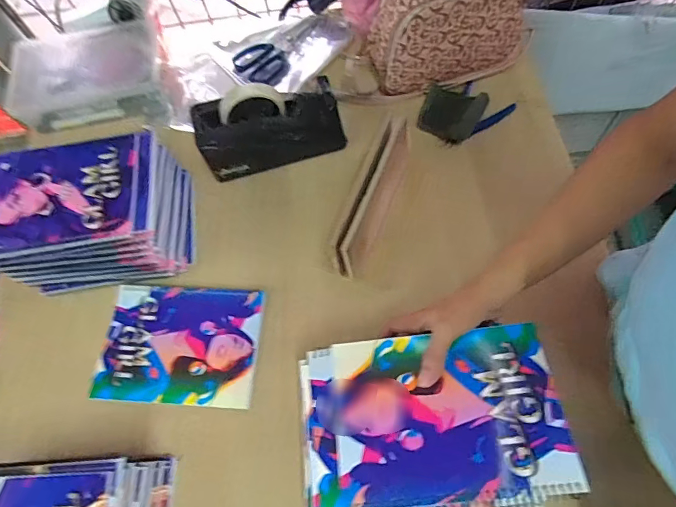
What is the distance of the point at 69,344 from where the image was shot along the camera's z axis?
22.71 inches

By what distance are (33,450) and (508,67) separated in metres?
0.85

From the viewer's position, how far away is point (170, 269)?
582 millimetres

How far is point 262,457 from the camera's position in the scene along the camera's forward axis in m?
0.51

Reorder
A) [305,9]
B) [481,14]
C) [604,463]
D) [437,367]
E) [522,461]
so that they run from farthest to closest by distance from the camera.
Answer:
[305,9] > [481,14] > [604,463] > [437,367] > [522,461]

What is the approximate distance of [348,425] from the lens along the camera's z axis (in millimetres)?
395

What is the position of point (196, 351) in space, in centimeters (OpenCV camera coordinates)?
(-17.9, 12.4, 55.4)

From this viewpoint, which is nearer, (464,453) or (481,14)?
(464,453)

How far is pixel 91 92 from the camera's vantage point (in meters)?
0.72

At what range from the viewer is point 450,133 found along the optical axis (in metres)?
0.66

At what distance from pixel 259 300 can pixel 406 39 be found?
0.41 metres

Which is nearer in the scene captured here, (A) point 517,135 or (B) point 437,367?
(B) point 437,367

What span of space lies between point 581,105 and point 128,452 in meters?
1.21

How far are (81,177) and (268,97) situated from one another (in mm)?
255

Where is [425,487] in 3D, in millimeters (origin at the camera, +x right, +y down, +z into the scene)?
(72, 193, 357)

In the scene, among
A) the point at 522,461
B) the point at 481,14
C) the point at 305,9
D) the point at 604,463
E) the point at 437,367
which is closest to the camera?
the point at 522,461

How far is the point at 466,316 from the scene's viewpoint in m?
0.41

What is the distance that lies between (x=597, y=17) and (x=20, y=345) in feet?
3.94

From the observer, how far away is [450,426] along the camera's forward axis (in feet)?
1.26

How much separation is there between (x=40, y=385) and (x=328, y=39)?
0.72 meters

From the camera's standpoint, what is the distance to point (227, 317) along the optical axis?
569mm

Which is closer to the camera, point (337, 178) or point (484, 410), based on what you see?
point (484, 410)

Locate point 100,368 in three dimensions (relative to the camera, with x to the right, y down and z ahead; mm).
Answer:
(-299, 146, 557)
